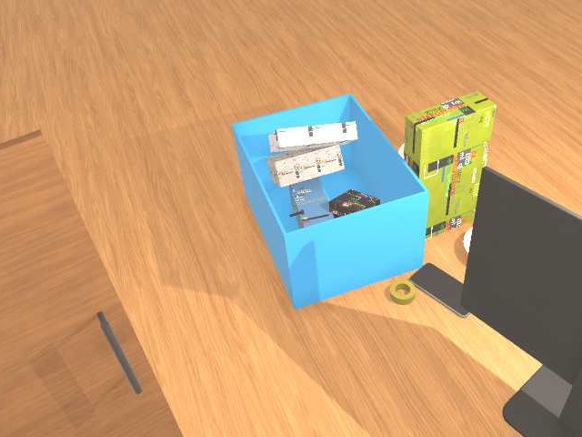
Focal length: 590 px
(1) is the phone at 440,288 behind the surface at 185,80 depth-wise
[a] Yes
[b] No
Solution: [b] No
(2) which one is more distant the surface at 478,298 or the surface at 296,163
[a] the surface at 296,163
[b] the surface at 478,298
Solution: [a] the surface at 296,163
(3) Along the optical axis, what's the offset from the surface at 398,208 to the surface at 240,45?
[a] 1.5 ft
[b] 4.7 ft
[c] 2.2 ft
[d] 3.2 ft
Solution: [d] 3.2 ft
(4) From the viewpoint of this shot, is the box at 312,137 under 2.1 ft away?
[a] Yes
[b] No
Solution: [b] No
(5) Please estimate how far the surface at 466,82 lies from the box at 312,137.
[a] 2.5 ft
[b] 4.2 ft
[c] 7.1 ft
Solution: [a] 2.5 ft
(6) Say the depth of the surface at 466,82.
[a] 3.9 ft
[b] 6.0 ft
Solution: [b] 6.0 ft
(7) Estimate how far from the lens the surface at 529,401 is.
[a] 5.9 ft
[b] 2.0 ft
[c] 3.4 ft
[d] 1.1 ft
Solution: [c] 3.4 ft
